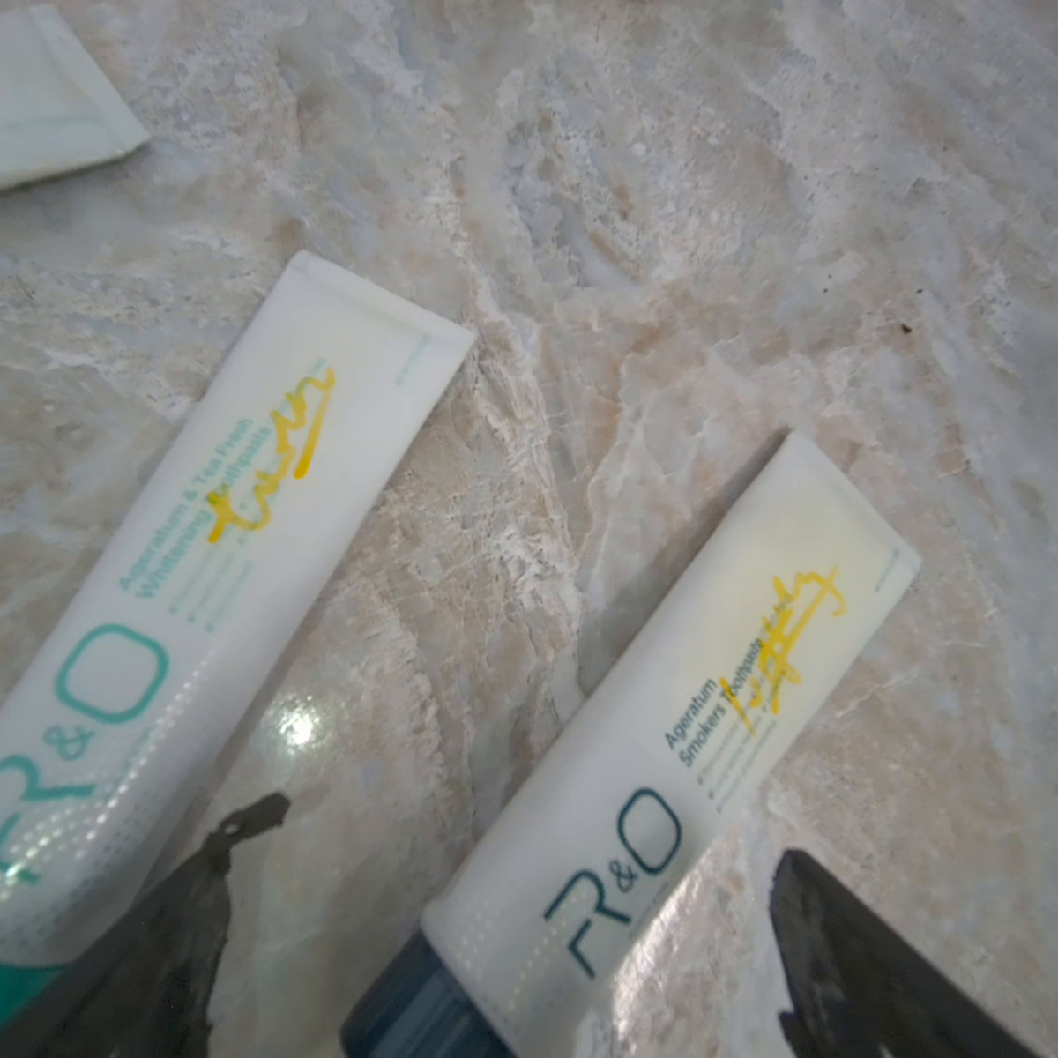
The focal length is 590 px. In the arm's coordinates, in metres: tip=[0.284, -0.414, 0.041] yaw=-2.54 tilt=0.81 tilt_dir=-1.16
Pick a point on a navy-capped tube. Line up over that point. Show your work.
Navy-capped tube: at (676, 733)
Spot straight below the gripper: (494, 851)
Error right in the image ≈ 0.038 m
Error up in the image ≈ 0.019 m
Image right, in the arm's axes = (cos(yaw), sin(yaw)) = (cos(-2.54), sin(-2.54)) = (-0.824, -0.566)
Image up, in the arm's axes = (-sin(yaw), cos(yaw)) = (0.566, -0.824)
Move = error right * image right + error up * image up = 0.038 * (-0.824, -0.566) + 0.019 * (0.566, -0.824) = (-0.021, -0.037) m
Goal = tip + move = (0.284, -0.414) + (-0.021, -0.037) = (0.263, -0.451) m
Distance to move = sqrt((-0.021)^2 + (-0.037)^2) = 0.043 m
Lined up already (within 0.02 m)? 0.043 >= 0.02, so no
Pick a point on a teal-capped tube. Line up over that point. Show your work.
Teal-capped tube: at (182, 585)
Spot straight below the gripper: (494, 851)
Error right in the image ≈ -0.056 m
Error up in the image ≈ 0.042 m
Image right, in the arm's axes = (cos(yaw), sin(yaw)) = (cos(-2.54), sin(-2.54)) = (-0.824, -0.566)
Image up, in the arm's axes = (-sin(yaw), cos(yaw)) = (0.566, -0.824)
Move = error right * image right + error up * image up = -0.056 * (-0.824, -0.566) + 0.042 * (0.566, -0.824) = (0.070, -0.003) m
Goal = tip + move = (0.284, -0.414) + (0.070, -0.003) = (0.354, -0.417) m
Distance to move = sqrt(0.070^2 + (-0.003)^2) = 0.070 m
Lined up already (within 0.02 m)? 0.070 >= 0.02, so no
